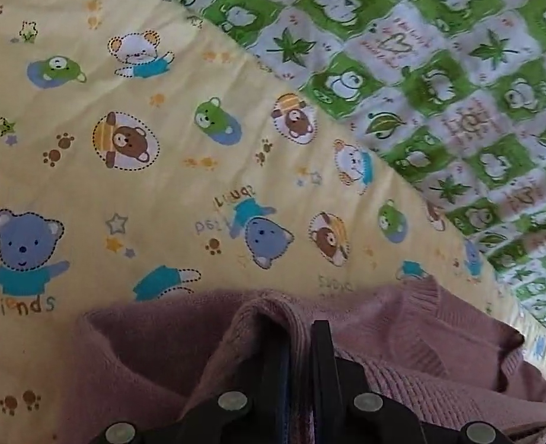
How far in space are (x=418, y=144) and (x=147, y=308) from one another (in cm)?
22.0

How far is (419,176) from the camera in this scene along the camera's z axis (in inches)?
10.83

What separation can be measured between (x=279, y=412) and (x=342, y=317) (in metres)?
0.11

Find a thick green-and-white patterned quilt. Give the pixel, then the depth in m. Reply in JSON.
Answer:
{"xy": [485, 46], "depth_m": 0.188}

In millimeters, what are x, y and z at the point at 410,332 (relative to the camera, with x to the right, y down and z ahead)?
(83, 67, 205)

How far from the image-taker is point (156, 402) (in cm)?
11.0

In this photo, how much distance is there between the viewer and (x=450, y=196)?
0.28 metres

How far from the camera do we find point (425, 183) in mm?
277

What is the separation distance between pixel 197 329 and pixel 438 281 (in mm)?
196

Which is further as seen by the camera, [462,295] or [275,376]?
[462,295]

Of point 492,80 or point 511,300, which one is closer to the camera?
point 492,80

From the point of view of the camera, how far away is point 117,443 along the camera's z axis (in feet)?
0.20

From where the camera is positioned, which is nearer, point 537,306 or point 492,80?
point 492,80

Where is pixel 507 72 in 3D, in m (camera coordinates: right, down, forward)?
(0.156, -0.103, 0.196)

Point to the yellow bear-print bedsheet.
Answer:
(41, 123)

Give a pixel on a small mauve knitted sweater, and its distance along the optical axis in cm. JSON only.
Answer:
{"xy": [426, 348], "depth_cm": 20.6}

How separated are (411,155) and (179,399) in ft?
0.76

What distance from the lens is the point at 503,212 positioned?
0.915ft

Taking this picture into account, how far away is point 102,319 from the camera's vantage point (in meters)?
0.12

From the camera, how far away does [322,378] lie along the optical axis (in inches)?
3.38
